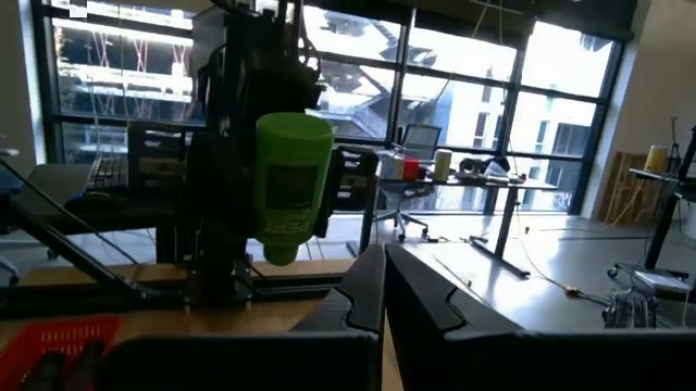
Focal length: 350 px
- What's the range from the camera to the green bottle at (294, 135)?
A: 0.101 m
B: 0.169 m
- B
- Teleop here, how wide is the green bottle at (294, 135) so I can set the jaws?
A: 0.066 m
B: 0.019 m
C: 0.036 m
- C
